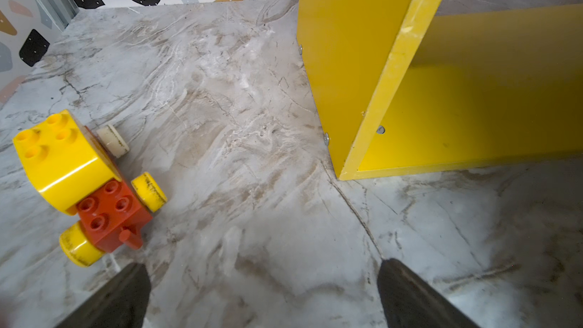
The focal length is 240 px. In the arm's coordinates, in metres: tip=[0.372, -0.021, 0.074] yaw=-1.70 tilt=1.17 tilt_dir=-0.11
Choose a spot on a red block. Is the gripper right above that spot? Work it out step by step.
Red block: pixel (113, 213)
Spot straight below the gripper: (268, 299)
Error right in the image ≈ -0.097 m
Error up in the image ≈ 0.039 m
Image right, in the arm's axes = (cos(yaw), sin(yaw)) = (cos(-1.70), sin(-1.70)) = (-0.129, -0.992)
Image up, in the arm's axes = (-sin(yaw), cos(yaw)) = (0.992, -0.129)
Move = error right · image right + error up · image up = -0.097 · (-0.129, -0.992) + 0.039 · (0.992, -0.129) = (0.051, 0.091) m
New position = tip + move = (0.372, -0.021) + (0.051, 0.091) = (0.423, 0.070) m
Length of the move = √(0.051² + 0.091²) = 0.104 m
Lined up (within 0.02 m)? 0.104 ≥ 0.02, so no
